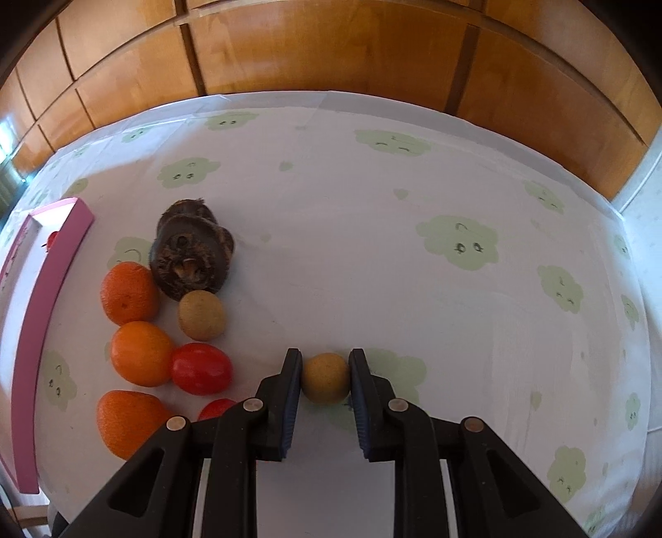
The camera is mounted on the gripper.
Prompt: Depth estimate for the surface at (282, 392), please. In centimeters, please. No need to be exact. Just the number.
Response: 8

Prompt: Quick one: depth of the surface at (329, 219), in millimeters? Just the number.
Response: 162

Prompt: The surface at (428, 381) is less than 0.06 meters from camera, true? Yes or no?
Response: no

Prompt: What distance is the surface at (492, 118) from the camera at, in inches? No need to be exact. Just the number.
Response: 9

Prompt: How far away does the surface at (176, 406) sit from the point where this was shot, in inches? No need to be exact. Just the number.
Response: 4

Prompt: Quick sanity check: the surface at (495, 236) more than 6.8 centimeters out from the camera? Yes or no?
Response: yes

